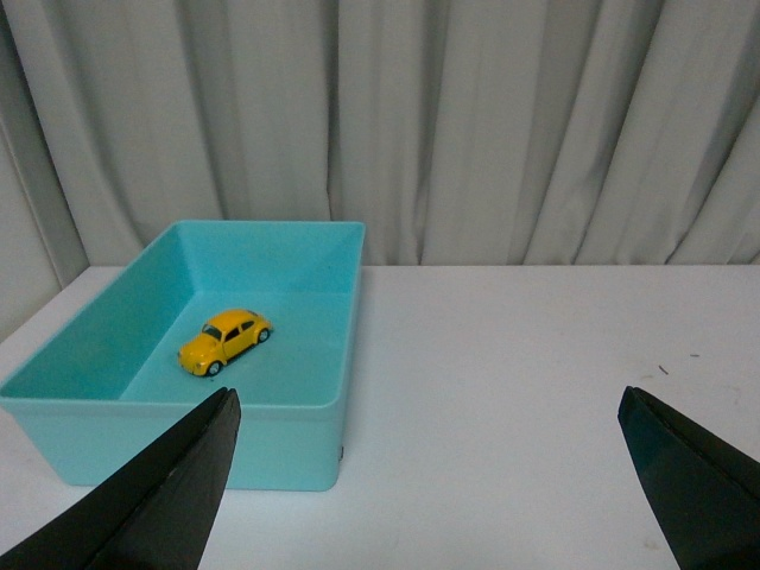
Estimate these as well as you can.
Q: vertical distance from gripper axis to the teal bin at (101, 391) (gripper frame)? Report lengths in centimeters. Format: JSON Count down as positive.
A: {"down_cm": 21.8}
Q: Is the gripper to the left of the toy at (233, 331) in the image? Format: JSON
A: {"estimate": false}
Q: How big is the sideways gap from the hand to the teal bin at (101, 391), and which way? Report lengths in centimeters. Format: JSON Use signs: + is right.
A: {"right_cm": -25.7}
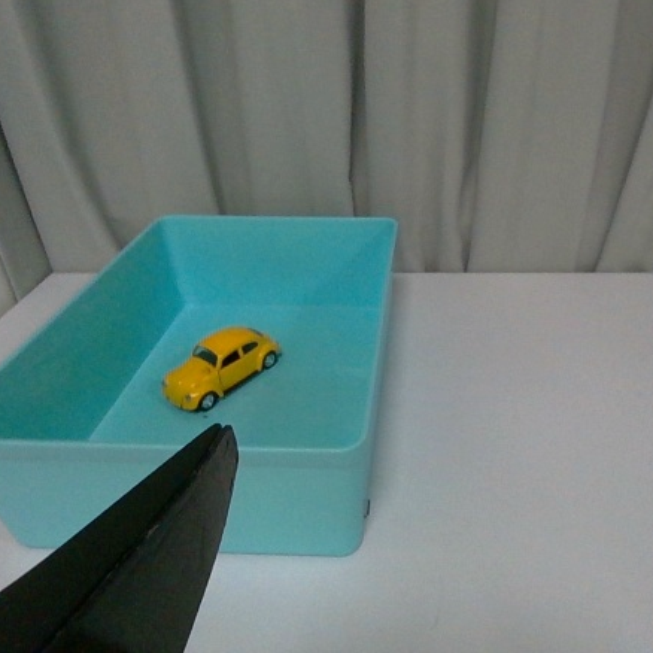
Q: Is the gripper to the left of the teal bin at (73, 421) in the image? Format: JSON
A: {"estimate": false}
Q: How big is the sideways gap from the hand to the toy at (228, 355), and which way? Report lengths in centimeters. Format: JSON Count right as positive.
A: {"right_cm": -15.1}
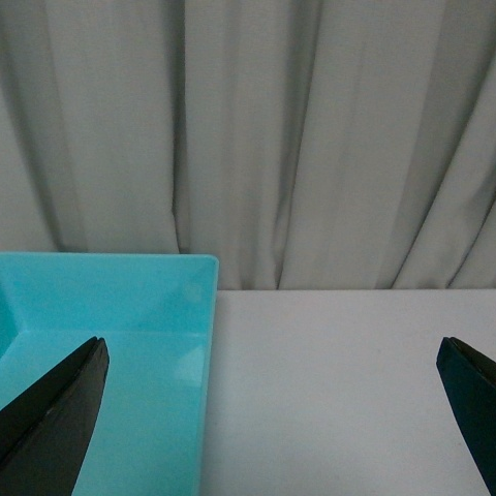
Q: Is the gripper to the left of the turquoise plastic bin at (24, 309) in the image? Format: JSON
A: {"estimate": false}
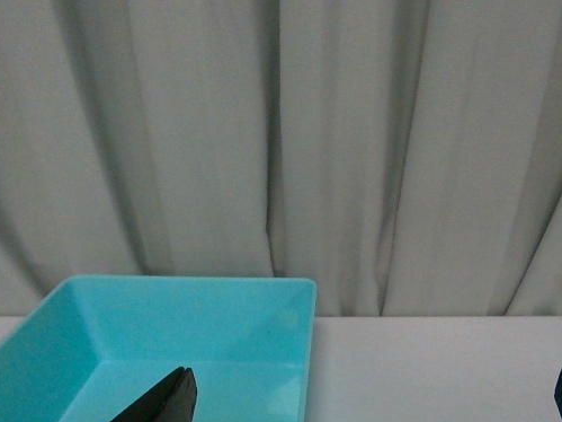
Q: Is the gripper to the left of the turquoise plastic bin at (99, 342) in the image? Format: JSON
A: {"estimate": false}
